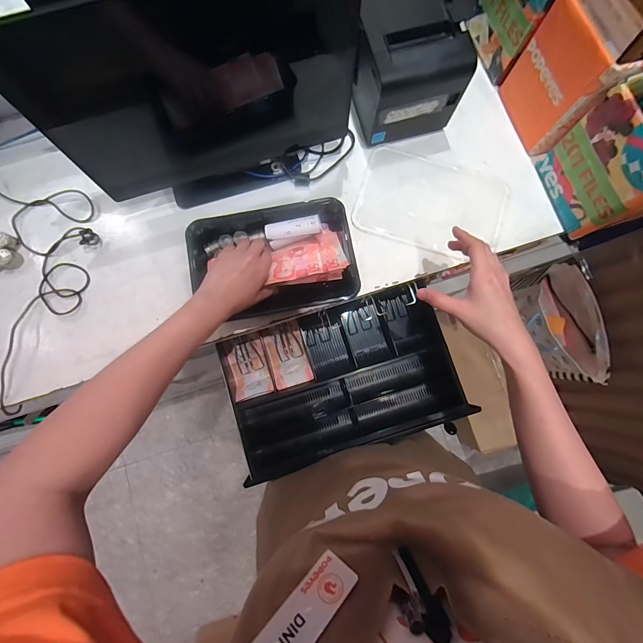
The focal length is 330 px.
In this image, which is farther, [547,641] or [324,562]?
[324,562]

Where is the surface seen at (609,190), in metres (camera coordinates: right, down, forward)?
(0.374, -0.171, 0.437)

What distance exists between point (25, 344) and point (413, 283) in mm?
587

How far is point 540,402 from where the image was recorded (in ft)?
1.15

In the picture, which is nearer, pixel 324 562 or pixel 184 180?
pixel 324 562

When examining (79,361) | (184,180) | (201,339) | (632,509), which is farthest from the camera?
(632,509)

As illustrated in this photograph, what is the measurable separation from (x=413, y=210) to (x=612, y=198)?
0.25 meters

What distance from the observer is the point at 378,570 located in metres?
0.20

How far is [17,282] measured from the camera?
50.0 centimetres

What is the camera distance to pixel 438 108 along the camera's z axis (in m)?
0.49

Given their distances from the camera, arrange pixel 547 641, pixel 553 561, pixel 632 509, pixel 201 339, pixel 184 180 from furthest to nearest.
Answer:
pixel 632 509, pixel 184 180, pixel 201 339, pixel 553 561, pixel 547 641

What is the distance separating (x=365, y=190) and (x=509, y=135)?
257mm

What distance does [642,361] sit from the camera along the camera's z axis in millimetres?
951

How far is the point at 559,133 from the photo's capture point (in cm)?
48.5

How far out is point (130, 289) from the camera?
0.50 m

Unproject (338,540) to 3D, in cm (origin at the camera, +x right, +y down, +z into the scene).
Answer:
(1.0, 13.7, 20.9)

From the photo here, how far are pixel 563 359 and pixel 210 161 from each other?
3.200 feet

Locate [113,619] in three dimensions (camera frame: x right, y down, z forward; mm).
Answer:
(-124, 177, 195)

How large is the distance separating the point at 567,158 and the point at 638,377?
2.743ft

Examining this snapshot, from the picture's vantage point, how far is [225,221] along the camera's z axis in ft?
1.61

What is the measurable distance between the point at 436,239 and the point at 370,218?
0.11m

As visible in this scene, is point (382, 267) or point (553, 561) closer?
point (553, 561)

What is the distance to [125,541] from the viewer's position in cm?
118.6
